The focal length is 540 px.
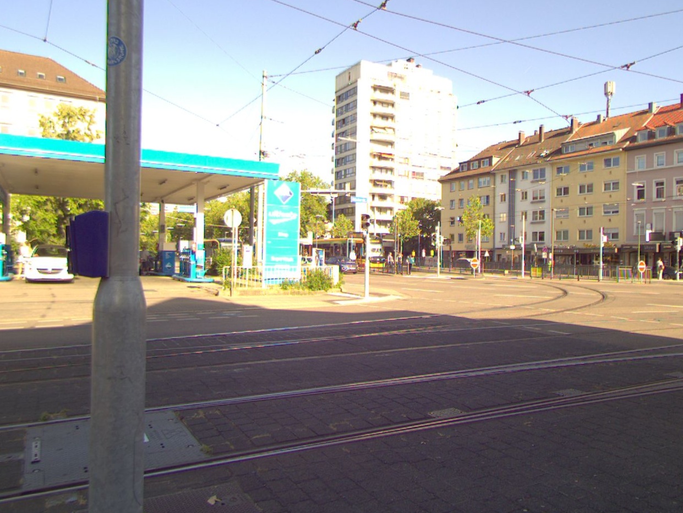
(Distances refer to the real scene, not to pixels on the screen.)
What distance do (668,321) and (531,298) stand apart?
5.72 meters

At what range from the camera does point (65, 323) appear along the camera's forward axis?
10.8 metres

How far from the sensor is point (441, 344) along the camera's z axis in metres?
8.09

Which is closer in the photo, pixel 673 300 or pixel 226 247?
pixel 673 300

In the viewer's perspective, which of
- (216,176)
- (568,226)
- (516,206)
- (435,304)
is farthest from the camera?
(516,206)

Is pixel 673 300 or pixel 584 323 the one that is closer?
pixel 584 323

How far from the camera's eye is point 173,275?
89.1 feet

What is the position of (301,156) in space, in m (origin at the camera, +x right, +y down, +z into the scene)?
(-2.45, -5.90, 33.17)

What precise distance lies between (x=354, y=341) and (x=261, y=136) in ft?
84.9

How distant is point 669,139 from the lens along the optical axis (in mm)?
57872

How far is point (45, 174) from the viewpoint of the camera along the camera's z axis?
26321 millimetres

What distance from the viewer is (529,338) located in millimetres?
8778

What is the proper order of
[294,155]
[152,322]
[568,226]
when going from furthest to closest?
[568,226], [294,155], [152,322]

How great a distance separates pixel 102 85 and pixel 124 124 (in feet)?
0.40

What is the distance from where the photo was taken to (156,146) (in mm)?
21781

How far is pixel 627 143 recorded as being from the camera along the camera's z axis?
202 ft

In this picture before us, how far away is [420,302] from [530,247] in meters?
63.7

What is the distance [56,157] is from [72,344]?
52.8 ft

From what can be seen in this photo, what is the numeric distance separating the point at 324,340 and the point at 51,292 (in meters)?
11.9

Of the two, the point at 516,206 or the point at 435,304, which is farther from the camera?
the point at 516,206

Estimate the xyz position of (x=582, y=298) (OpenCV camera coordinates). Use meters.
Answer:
(7.72, 1.29, 17.14)

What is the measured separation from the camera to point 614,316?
1230cm

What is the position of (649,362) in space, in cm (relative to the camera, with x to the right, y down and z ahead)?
(401, 133, 695)
